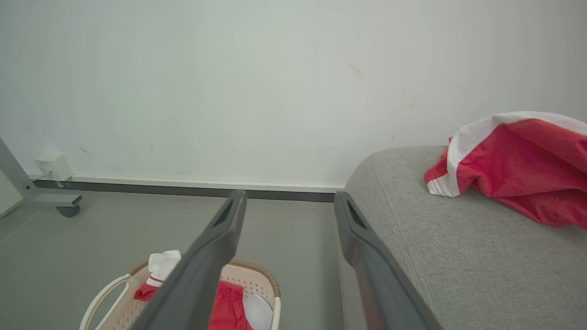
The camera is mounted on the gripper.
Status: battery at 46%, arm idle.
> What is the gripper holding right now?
The gripper isn't holding anything; its jaws are open and empty.
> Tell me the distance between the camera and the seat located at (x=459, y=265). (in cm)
approximately 20.9 centimeters
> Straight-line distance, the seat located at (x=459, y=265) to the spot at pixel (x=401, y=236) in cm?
approximately 6.4 centimeters
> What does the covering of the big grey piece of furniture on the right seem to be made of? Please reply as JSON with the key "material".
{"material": "fabric"}
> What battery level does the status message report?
The battery level is reported as 46%.
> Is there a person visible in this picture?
No, there is no person in view.
